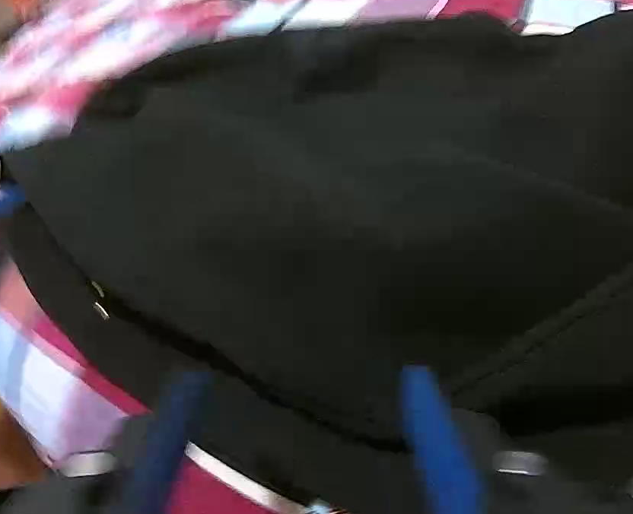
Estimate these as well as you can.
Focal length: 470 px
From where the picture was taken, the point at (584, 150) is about 14.4 centimetres away.
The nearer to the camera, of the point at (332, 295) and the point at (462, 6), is the point at (332, 295).
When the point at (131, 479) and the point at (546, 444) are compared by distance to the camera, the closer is the point at (131, 479).
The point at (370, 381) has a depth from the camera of 13.4 centimetres.
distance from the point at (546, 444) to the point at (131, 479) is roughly 10.4 centimetres
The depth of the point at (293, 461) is 13.0 centimetres.
